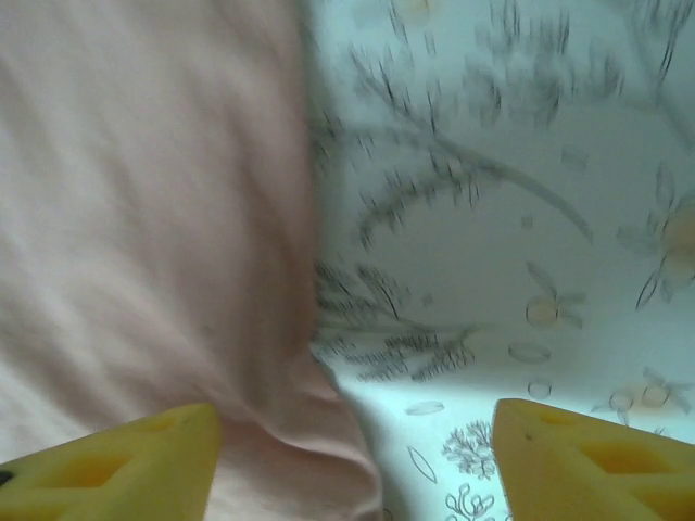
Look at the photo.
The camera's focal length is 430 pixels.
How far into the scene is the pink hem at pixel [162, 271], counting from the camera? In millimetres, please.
Around 120 millimetres.
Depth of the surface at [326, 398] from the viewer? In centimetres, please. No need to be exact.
Its depth is about 13 centimetres.
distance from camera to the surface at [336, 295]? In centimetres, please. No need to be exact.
Roughly 12 centimetres from the viewpoint.
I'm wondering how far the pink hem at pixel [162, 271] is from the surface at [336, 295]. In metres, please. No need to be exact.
Roughly 0.05 metres.
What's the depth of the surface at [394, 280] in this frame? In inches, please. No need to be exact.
I'd estimate 5 inches.
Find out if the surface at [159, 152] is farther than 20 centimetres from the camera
No
